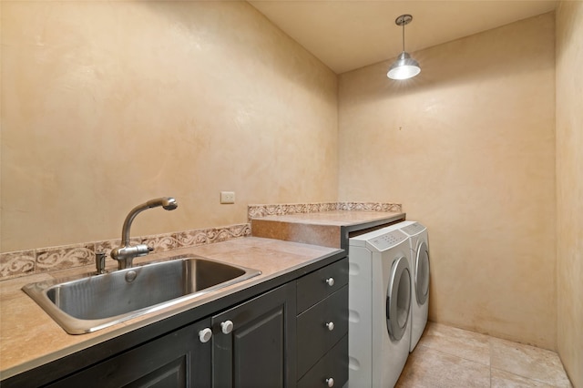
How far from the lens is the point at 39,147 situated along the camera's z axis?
1.08m

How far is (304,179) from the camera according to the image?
2598 mm

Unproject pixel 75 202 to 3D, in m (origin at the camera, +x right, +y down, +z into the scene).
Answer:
(-0.96, 0.04, 1.16)

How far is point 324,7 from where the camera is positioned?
2.03m

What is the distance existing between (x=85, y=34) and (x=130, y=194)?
2.45ft

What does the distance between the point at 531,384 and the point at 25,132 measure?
10.0 feet

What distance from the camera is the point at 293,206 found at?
2.42 metres

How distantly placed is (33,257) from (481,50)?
3387mm

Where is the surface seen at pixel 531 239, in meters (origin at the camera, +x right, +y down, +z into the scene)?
(1.95, 0.37, 2.14)

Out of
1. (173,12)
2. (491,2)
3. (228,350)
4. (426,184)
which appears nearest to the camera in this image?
(228,350)

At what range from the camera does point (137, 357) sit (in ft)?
2.15

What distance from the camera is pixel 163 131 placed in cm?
147

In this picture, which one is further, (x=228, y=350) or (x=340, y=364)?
(x=340, y=364)

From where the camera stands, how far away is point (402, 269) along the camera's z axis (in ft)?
5.48

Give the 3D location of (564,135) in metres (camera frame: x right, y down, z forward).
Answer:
(1.91, -0.41, 1.84)

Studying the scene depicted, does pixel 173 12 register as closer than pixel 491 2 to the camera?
Yes

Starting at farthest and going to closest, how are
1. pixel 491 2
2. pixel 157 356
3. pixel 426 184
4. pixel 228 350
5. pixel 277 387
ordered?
pixel 426 184 → pixel 491 2 → pixel 277 387 → pixel 228 350 → pixel 157 356

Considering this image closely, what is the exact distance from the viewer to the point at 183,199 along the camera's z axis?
1557 millimetres

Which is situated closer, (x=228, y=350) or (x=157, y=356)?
(x=157, y=356)

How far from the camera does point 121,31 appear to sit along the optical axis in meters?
1.31

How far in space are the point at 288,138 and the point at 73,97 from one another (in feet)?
5.07

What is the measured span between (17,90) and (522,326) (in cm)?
351

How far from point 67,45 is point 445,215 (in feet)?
9.47
